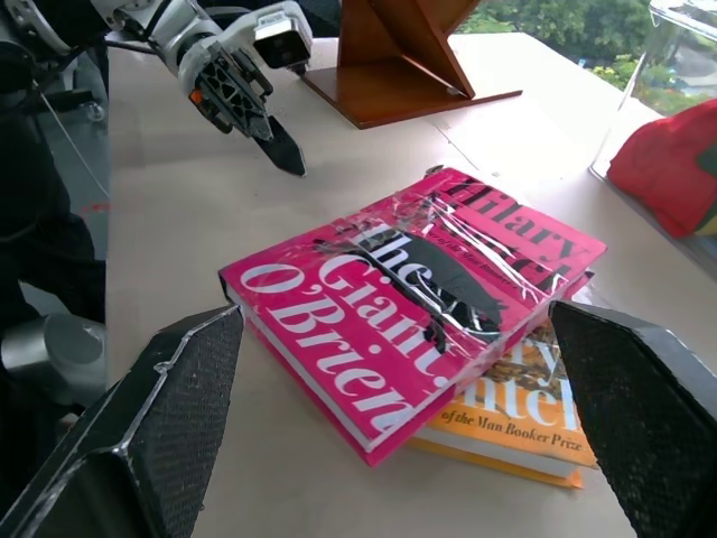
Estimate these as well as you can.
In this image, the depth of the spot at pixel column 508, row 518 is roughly 20.9 centimetres.
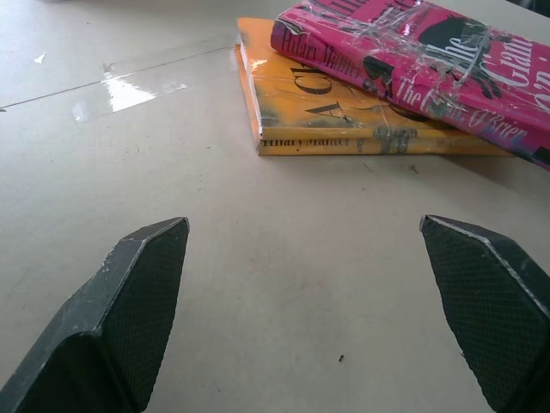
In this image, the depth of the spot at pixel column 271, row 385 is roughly 12.8 centimetres.
